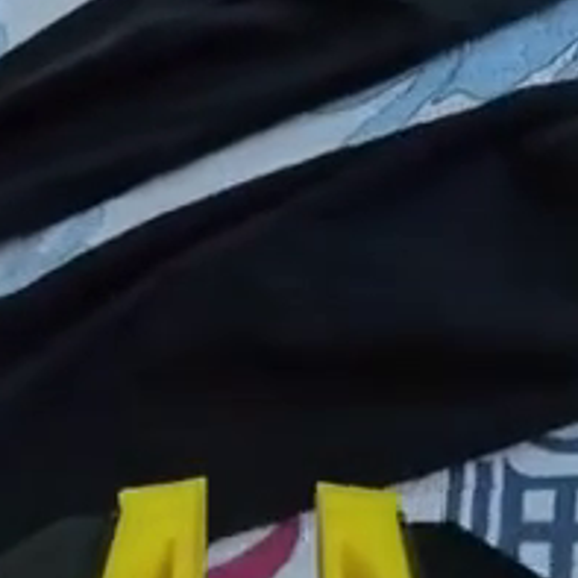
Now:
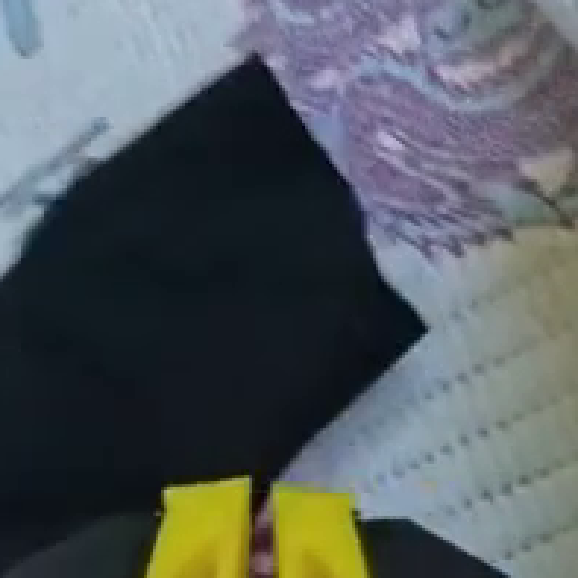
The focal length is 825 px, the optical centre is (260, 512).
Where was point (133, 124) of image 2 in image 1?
out of view
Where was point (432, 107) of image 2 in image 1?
out of view
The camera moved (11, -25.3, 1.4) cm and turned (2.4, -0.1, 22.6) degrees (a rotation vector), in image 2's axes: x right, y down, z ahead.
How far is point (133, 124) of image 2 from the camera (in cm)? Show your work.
In image 1: out of view, so can't triangulate
Estimated depth ≈ 21.2 cm
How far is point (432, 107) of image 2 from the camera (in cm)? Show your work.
In image 1: out of view, so can't triangulate
Estimated depth ≈ 16.7 cm
